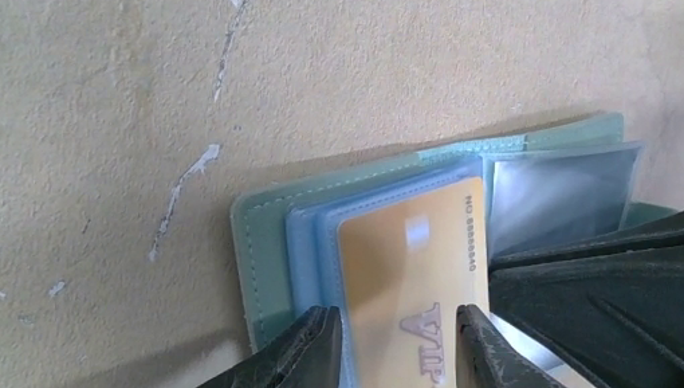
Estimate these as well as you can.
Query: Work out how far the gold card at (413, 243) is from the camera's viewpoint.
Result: Approximately 16.2 centimetres.
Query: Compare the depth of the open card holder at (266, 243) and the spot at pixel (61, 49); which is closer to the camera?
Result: The spot at pixel (61, 49).
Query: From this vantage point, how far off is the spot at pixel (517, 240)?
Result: Approximately 19.6 centimetres.
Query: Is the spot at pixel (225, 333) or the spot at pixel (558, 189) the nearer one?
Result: The spot at pixel (225, 333).
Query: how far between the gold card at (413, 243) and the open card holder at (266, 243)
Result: Approximately 4.2 centimetres.
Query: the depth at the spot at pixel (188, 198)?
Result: Approximately 14.0 centimetres.
